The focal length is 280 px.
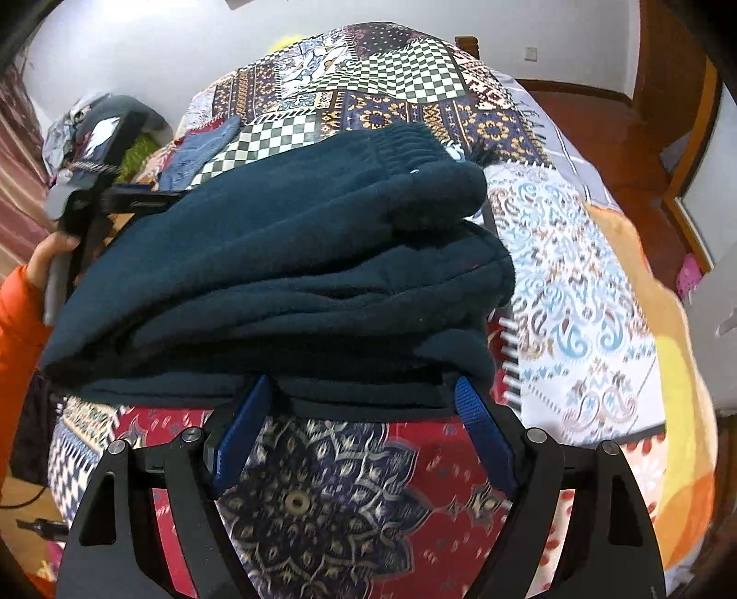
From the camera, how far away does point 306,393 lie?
0.12 meters

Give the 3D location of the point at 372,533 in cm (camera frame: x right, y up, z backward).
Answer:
(0.6, -9.9, -9.5)

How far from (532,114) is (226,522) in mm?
502

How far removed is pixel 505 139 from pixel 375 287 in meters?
0.31

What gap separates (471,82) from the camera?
297mm

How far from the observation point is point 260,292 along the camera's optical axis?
97mm

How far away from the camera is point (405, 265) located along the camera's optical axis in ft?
0.33

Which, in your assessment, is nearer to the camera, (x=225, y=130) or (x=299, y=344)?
(x=299, y=344)

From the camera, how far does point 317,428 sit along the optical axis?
11.9 cm

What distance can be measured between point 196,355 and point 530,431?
133 mm

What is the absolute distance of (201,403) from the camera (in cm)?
11.8

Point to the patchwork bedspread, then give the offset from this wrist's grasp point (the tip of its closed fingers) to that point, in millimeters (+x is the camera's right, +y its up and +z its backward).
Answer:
(576, 286), offset (143, 49, -20)

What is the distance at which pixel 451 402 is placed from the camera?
0.379 ft

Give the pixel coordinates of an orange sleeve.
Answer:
(19, 322)

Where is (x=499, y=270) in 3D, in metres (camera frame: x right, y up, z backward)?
(0.053, 0.014, -0.099)

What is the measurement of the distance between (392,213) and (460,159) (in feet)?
0.71

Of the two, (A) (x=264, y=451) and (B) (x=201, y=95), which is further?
(B) (x=201, y=95)

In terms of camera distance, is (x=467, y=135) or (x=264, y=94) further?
(x=264, y=94)

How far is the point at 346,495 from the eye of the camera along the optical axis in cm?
10.4

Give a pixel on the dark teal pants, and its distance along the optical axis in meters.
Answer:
[286, 277], 0.101 meters
